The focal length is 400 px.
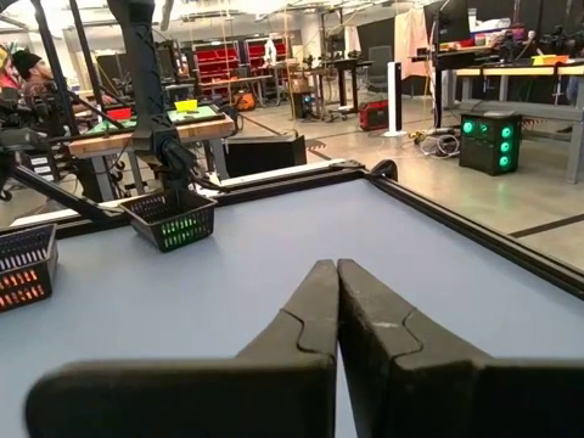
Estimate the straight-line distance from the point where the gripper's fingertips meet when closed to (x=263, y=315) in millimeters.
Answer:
317

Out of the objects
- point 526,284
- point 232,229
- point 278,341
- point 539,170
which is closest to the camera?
point 278,341

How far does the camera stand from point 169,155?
0.69 meters

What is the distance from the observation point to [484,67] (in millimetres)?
3342

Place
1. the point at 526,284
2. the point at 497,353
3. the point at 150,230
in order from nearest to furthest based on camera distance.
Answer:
1. the point at 497,353
2. the point at 526,284
3. the point at 150,230

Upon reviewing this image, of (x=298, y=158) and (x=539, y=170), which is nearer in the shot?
(x=298, y=158)

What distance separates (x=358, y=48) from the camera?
4.63m

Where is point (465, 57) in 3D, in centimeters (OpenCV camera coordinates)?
(155.5, -144.6, 350.8)

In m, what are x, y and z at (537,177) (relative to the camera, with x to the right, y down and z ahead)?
(1.879, -0.322, 2.995)

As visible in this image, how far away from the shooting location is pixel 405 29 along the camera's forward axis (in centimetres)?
410.3

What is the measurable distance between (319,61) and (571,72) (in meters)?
2.73

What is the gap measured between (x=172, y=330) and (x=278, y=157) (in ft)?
7.04

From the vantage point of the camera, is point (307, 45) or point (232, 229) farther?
point (307, 45)

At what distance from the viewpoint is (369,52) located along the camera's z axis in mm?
4500

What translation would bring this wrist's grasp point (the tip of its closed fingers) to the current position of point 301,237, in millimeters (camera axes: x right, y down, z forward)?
(2, 9, 468)

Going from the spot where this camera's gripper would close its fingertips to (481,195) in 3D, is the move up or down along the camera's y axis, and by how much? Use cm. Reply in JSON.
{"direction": "up", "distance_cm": 18.7}

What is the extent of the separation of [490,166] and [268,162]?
193.6 cm

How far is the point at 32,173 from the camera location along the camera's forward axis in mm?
640

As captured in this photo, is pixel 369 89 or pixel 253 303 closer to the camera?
pixel 253 303

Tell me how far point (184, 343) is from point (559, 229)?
2.39 m

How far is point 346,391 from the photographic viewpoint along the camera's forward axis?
0.30 m

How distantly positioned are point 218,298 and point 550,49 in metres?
3.64

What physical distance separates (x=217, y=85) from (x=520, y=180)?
10.544 feet

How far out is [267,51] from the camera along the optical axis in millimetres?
4508

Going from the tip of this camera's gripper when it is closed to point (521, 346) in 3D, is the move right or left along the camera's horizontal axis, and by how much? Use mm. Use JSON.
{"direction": "right", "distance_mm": 179}

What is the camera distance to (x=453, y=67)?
11.609 feet

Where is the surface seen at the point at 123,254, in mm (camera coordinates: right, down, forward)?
(-253, 54, 597)
